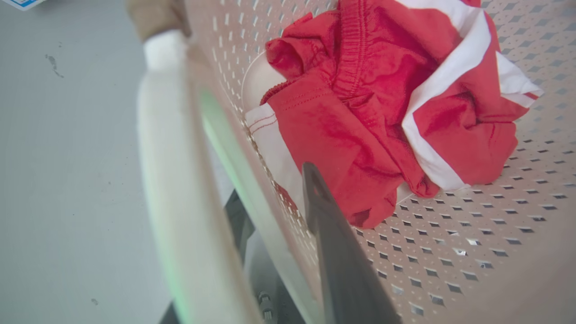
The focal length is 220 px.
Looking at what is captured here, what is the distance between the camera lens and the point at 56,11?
0.327 metres

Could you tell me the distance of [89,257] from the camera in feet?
1.239

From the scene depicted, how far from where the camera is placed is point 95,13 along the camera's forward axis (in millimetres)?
337

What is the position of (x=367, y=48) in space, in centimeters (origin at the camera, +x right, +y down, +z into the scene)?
(8.2, -10.7, 22.2)

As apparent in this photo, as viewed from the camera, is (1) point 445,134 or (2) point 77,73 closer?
(1) point 445,134

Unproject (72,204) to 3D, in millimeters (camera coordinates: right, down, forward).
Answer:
(-369, 86, 363)

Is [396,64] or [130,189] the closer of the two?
[396,64]

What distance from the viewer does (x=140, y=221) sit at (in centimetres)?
38.8

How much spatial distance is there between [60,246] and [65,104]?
250mm

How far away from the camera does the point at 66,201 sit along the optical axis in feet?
1.186

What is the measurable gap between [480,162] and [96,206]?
1.848 feet

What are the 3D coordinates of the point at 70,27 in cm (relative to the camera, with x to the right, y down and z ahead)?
(-34.8, -20.4, 33.3)

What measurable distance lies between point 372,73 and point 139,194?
41.1 centimetres

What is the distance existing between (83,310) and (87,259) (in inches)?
4.23

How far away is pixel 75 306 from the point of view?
0.382 meters

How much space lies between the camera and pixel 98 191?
36.9 centimetres

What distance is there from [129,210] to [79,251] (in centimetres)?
11.9

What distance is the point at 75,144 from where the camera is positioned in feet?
1.164

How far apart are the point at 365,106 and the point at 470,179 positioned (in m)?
0.147

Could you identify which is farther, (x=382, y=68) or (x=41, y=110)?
(x=41, y=110)

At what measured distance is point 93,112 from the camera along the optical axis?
0.354m
